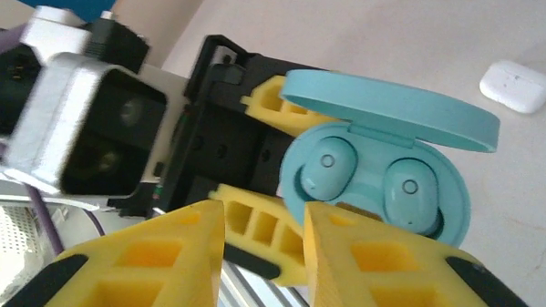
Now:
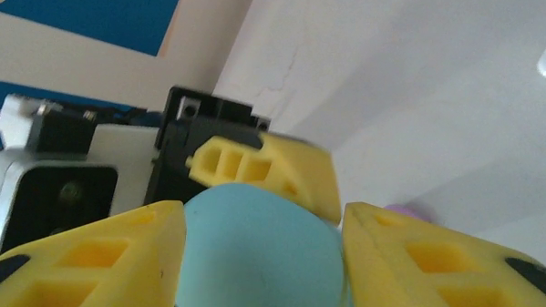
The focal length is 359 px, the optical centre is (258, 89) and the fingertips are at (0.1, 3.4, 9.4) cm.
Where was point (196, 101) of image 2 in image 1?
[232, 52]
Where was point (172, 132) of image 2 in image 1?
[217, 75]
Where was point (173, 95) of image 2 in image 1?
[211, 43]
